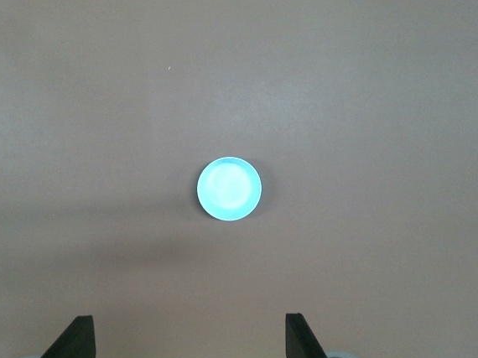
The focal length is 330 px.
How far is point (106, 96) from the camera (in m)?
0.615
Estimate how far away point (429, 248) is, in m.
0.662
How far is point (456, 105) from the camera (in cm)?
60.8
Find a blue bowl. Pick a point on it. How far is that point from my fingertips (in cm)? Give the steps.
Where the fingertips would meet: at (190, 319), depth ≈ 16.4 cm
Blue bowl: at (229, 187), depth ≈ 63.3 cm
Forward = object depth - fingertip depth = 63.3 - 16.4 = 46.9 cm
Right of the fingertips ≈ 4.5 cm
Down from the fingertips ≈ -8.8 cm
Total distance = sqrt(forward^2 + right^2 + down^2) = sqrt(46.9^2 + 4.5^2 + (-8.8)^2) = 47.9 cm
